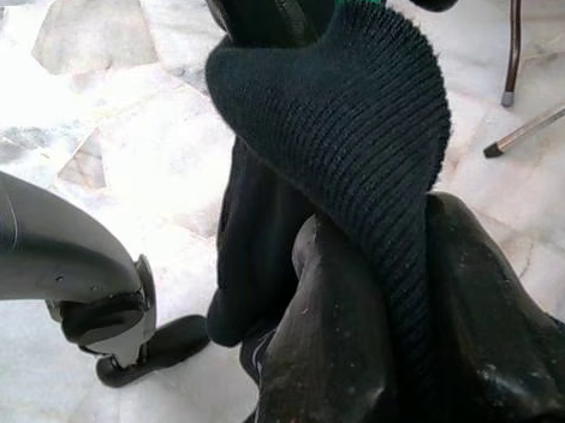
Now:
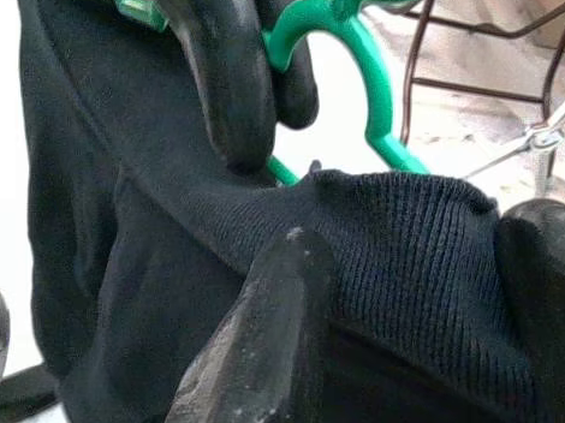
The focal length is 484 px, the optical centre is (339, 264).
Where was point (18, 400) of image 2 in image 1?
[173, 346]
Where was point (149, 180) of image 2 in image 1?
moved
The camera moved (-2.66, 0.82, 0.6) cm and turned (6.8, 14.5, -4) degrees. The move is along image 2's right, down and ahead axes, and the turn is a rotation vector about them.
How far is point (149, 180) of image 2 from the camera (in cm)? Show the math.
Match in image 1: it moved, so can't triangulate
Depth ≈ 15.8 cm
